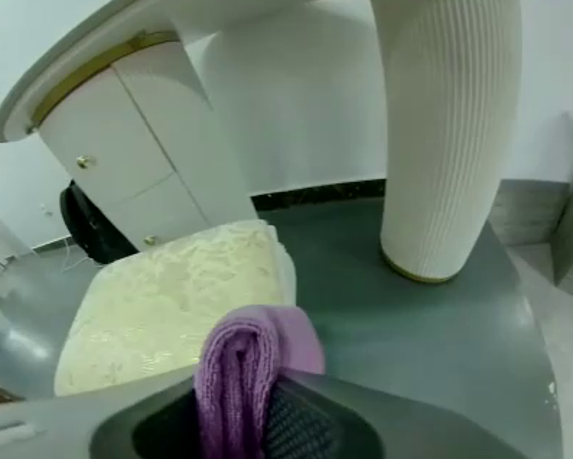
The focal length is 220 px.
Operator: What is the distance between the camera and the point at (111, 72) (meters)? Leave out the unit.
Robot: 0.244
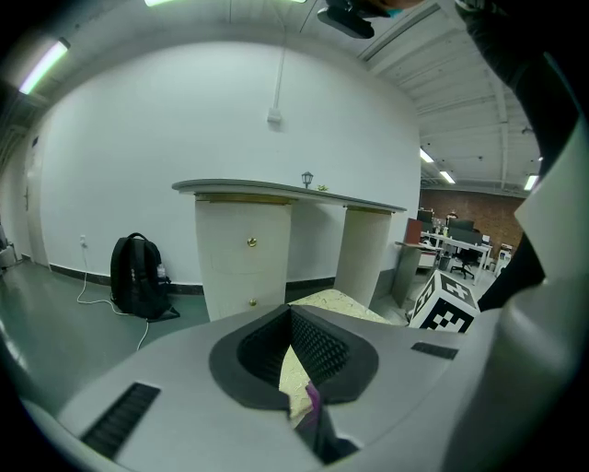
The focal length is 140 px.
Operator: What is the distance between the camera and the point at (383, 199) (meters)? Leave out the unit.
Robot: 1.199
